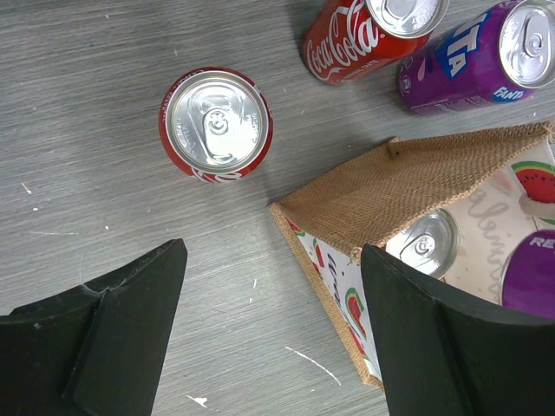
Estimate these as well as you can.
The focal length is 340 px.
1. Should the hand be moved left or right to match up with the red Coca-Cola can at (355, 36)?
Right.
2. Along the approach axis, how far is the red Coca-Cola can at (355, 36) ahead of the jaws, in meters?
About 0.127 meters.
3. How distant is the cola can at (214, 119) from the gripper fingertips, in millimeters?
About 77 millimeters.
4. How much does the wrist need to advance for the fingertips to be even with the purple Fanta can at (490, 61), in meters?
About 0.126 meters.
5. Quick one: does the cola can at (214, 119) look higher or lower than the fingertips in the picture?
Higher.
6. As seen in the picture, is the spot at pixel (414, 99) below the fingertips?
No.
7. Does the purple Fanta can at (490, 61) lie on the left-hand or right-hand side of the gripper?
Right.
